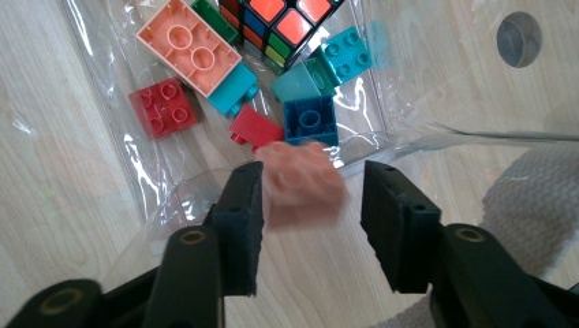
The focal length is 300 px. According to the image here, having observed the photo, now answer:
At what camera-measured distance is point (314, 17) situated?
0.542 ft

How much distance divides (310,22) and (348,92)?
0.266 ft

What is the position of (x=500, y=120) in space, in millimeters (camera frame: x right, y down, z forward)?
(194, -40, 271)

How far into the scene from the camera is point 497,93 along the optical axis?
26.9cm

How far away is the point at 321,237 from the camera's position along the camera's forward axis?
23.9 cm

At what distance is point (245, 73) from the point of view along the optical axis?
0.18 metres

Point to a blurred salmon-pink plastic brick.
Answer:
(301,183)

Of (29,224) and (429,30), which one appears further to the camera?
(429,30)

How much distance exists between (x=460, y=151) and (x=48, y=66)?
0.32 m

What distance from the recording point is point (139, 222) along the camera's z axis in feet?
0.68

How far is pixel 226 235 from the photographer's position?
70 millimetres

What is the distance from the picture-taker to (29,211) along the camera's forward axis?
0.19m

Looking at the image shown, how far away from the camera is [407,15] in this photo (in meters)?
0.24

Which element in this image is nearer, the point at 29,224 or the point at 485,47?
the point at 29,224

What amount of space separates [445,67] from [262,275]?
23.1cm

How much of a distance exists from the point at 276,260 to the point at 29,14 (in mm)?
231

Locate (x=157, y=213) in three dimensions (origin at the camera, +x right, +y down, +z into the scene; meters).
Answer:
(-0.093, 0.035, 0.210)
